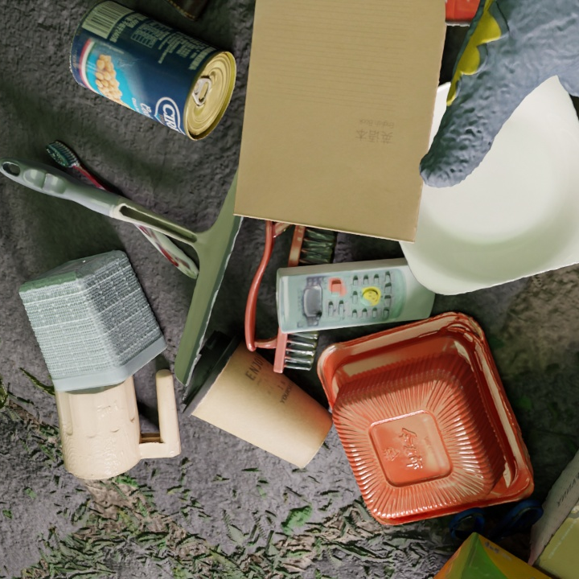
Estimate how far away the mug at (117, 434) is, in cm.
78.7
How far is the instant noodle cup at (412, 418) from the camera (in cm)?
65.3
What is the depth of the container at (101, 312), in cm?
72.7
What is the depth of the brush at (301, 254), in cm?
65.3
